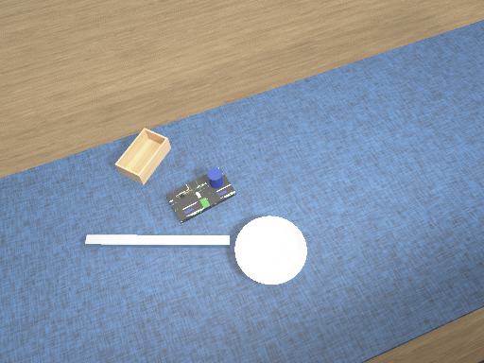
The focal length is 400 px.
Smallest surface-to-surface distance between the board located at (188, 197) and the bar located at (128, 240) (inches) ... 1 in
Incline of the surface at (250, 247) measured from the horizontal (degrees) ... 0 degrees
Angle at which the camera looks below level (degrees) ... 60 degrees
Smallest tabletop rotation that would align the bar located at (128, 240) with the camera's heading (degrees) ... 85 degrees
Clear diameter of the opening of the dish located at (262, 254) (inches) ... 5 in
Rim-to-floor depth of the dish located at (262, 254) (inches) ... 1 in
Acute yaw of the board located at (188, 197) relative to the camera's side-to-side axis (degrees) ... 30 degrees
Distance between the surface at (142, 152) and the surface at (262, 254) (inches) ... 13 in
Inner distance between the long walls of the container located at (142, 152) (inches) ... 2 in
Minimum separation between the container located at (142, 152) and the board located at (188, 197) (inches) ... 2 in
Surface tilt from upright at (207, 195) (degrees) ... 90 degrees
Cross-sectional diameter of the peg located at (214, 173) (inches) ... 1 in
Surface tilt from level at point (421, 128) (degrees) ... 0 degrees
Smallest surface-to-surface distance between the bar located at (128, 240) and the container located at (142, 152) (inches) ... 4 in
